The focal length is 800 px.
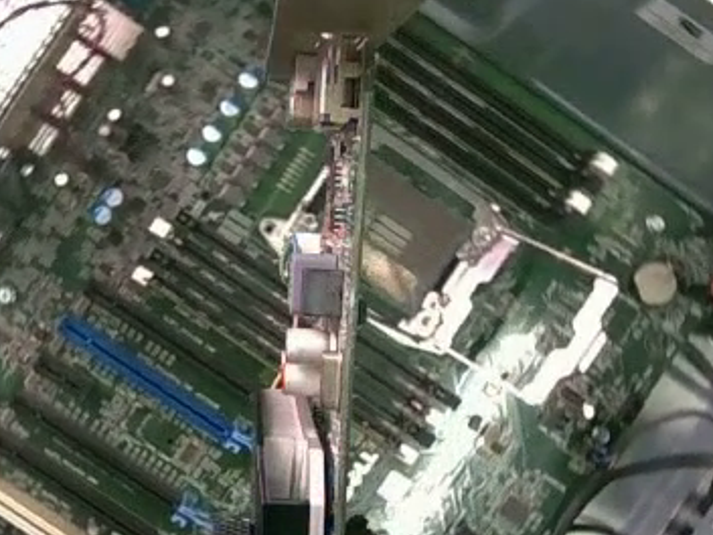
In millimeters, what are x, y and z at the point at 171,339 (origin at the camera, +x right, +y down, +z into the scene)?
(-83, 32, 349)

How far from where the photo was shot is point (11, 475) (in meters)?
0.344

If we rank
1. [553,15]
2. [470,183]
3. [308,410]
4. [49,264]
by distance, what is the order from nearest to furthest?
1. [308,410]
2. [553,15]
3. [49,264]
4. [470,183]

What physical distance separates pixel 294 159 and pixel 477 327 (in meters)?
0.113

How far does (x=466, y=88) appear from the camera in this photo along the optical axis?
14.63 inches

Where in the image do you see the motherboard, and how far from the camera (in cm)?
(116, 209), 35.2 cm

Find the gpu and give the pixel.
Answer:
(333, 313)

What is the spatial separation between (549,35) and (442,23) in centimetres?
6.3

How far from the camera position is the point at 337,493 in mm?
130

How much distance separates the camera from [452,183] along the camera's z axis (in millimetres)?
373

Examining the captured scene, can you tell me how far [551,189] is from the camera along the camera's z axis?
37.5cm

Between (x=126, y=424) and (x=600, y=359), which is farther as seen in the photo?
(x=600, y=359)

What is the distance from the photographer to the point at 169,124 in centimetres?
35.7

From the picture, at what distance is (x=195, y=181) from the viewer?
358 mm

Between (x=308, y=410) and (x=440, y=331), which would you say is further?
(x=440, y=331)

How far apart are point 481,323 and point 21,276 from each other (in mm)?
211

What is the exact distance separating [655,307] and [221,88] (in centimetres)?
22.3

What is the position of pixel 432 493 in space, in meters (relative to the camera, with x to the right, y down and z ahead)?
(0.035, 0.104, 0.371)

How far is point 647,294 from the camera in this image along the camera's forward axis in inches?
15.00
